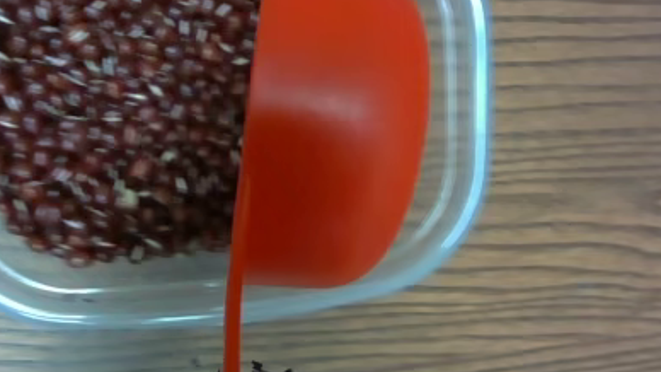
is point <113, 133> further away than 9.6 cm from cam
yes
is point <568, 193> further away than 40 cm from cam
no
is point <583, 217> further away than 60 cm from cam
no
is point <593, 198> further away than 12 cm from cam
yes
